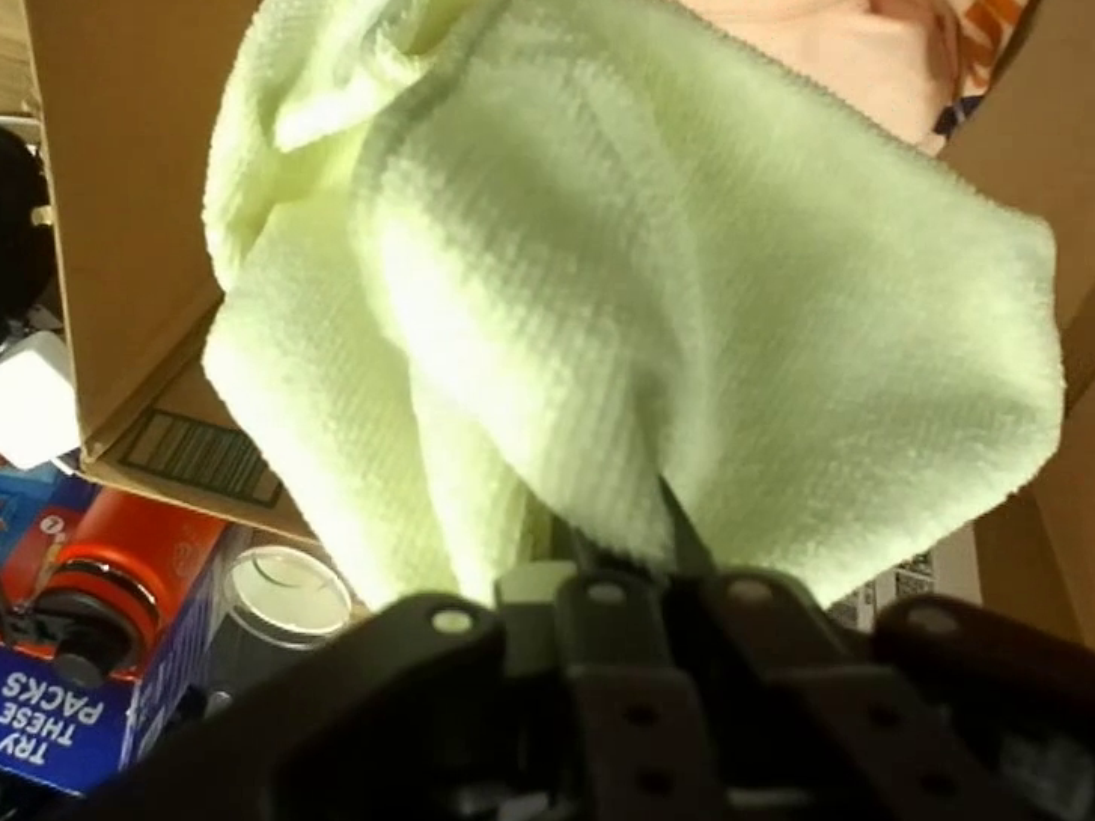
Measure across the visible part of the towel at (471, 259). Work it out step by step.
Actual size ≈ 14.1 cm
Endpoints: (223, 95), (913, 550)
Size in pixels = √((913 − 223)² + (550 − 95)²) = 827 px
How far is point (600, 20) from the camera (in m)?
0.182
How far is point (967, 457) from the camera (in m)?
0.165
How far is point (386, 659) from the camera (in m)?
0.112
